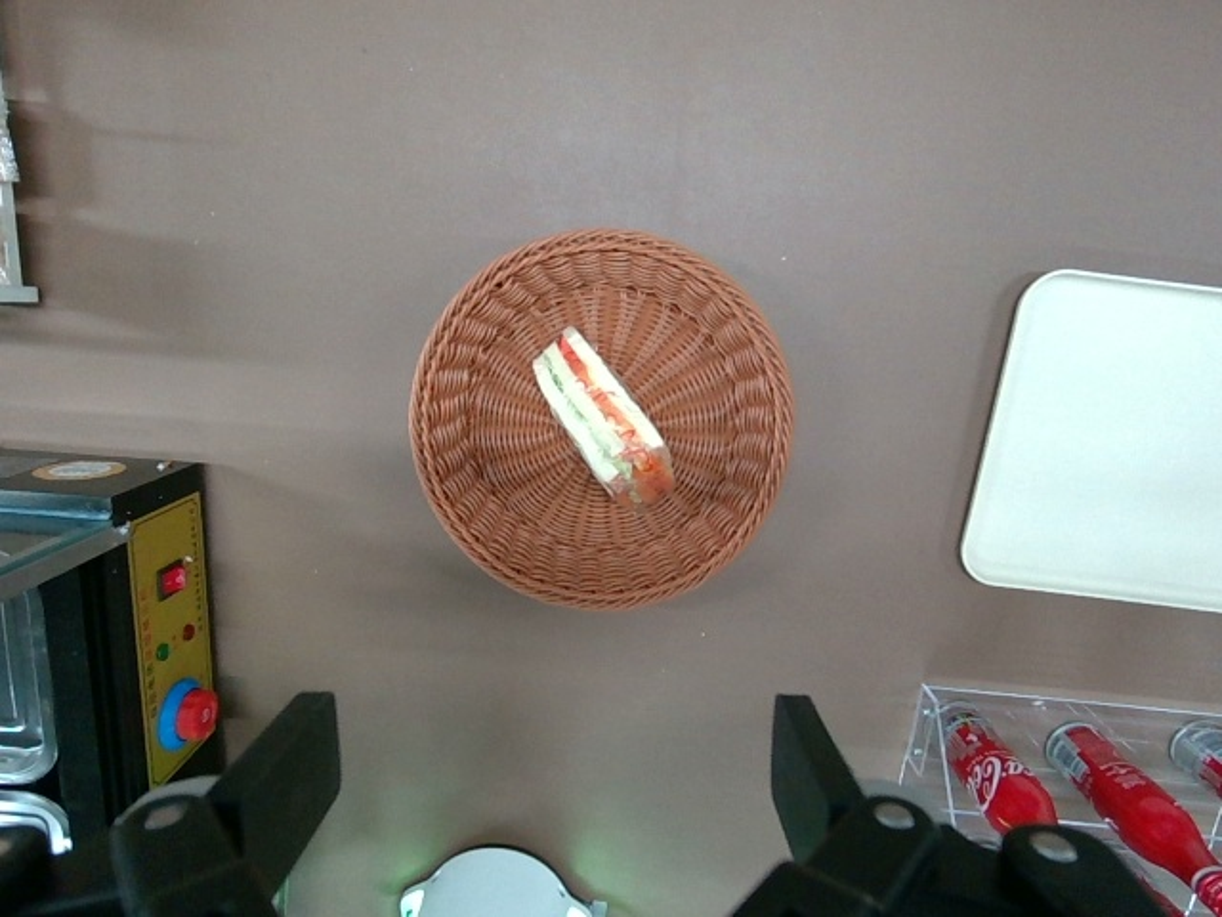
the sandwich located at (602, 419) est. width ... 5.0 centimeters
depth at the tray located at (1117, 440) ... 61.1 centimeters
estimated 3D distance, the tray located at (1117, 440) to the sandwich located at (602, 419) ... 43.7 centimeters
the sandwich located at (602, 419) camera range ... 51.6 centimeters
